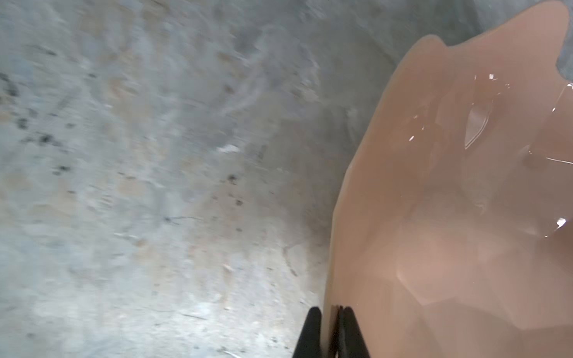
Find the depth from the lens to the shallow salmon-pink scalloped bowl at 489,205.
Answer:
172 millimeters
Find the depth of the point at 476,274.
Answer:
173 millimeters
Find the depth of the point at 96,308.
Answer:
159 millimeters
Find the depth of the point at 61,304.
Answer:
157 millimeters
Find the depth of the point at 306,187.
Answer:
169 millimeters
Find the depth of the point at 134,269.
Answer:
160 millimeters
